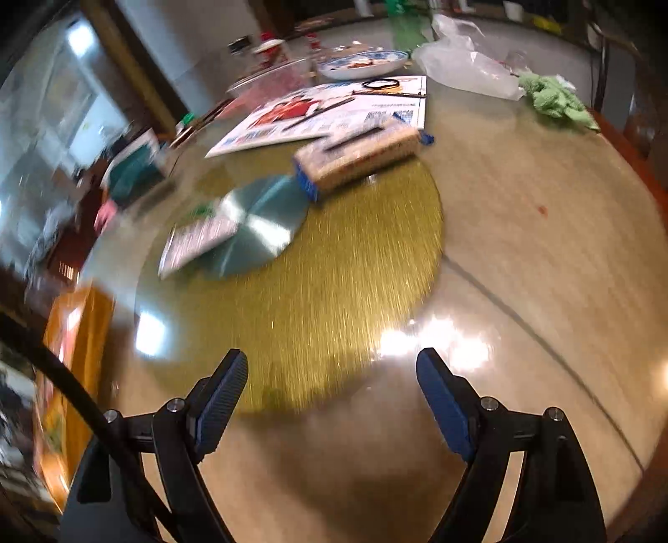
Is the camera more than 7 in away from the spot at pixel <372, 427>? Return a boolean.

False

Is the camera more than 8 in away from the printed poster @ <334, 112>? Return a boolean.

True

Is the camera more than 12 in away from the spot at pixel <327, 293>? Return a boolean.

False

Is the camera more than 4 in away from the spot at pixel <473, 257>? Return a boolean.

True

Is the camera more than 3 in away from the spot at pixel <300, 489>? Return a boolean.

True

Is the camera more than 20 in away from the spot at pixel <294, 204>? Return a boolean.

False

